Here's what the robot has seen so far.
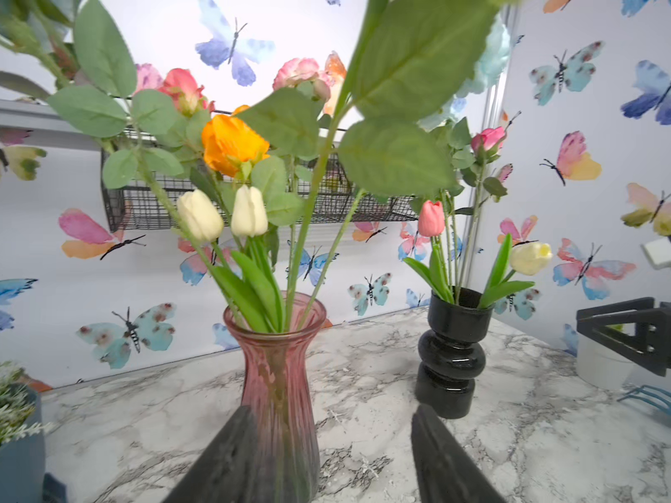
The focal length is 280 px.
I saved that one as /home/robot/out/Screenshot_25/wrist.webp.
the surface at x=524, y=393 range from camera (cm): 51.7
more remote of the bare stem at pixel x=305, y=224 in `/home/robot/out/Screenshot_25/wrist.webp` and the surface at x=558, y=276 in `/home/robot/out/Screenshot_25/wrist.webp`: surface at x=558, y=276 in `/home/robot/out/Screenshot_25/wrist.webp`
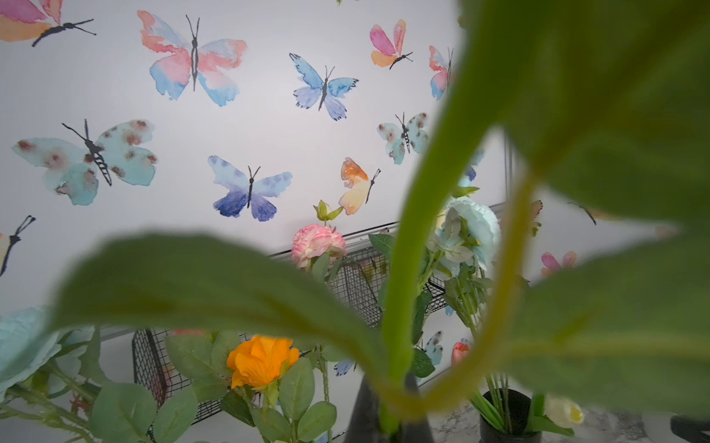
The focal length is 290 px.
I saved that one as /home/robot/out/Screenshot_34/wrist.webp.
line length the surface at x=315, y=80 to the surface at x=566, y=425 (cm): 62.4
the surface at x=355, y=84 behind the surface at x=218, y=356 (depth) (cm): 26.2
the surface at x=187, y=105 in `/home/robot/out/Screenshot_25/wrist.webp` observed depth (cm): 31.8
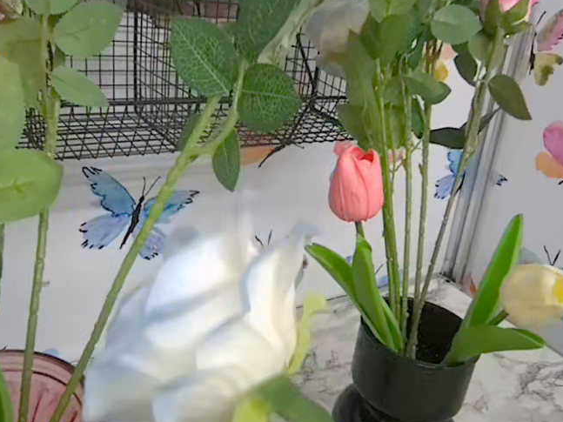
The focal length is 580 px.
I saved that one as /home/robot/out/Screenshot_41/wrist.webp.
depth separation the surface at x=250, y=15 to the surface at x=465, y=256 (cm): 71.1
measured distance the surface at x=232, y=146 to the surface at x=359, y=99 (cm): 22.7
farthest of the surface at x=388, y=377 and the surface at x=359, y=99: surface at x=359, y=99
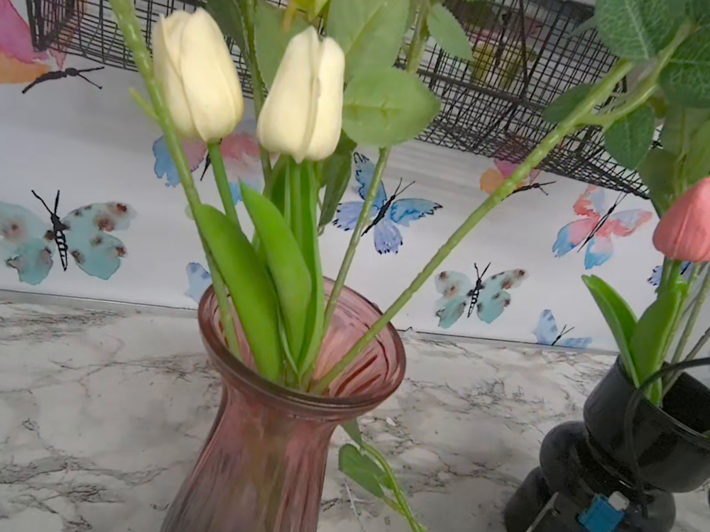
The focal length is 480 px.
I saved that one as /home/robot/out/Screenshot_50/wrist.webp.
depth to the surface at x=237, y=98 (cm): 18.7
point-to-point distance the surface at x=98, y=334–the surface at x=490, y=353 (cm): 51.3
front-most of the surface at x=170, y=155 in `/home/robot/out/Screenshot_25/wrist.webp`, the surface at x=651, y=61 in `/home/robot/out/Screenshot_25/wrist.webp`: surface at x=170, y=155 in `/home/robot/out/Screenshot_25/wrist.webp`
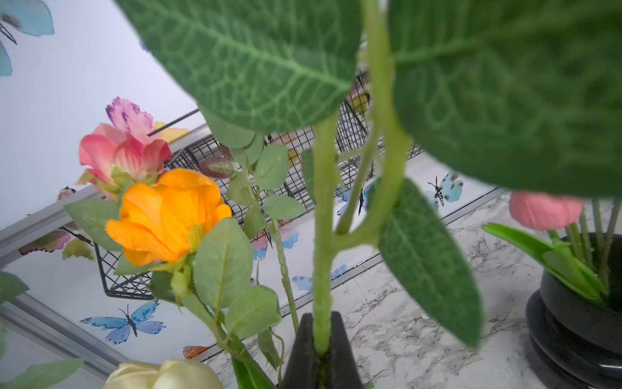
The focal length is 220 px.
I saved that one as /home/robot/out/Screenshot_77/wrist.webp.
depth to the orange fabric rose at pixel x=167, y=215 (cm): 14.3
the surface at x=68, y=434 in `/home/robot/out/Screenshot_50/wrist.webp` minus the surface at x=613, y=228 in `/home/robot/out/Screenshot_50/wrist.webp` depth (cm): -38.0
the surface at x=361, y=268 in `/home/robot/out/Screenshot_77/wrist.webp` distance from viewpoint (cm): 51.8
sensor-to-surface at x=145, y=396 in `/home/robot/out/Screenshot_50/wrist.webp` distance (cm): 41.9
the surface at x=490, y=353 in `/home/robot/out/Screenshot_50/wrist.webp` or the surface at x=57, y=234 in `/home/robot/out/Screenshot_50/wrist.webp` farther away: surface at x=490, y=353 in `/home/robot/out/Screenshot_50/wrist.webp`
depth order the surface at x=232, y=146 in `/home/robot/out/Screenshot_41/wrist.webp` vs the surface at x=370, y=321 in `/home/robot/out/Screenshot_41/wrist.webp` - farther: surface at x=370, y=321 in `/home/robot/out/Screenshot_41/wrist.webp`
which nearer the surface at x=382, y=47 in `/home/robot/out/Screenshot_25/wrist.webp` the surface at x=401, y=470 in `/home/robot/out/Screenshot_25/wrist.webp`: surface at x=382, y=47 in `/home/robot/out/Screenshot_25/wrist.webp`
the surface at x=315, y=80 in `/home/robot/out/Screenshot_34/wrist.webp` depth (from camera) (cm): 56.6
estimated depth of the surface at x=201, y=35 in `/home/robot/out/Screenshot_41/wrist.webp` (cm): 28.5
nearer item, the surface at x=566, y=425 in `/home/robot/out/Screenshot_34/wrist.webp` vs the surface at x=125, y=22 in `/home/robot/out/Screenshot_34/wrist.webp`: surface at x=566, y=425 in `/home/robot/out/Screenshot_34/wrist.webp`
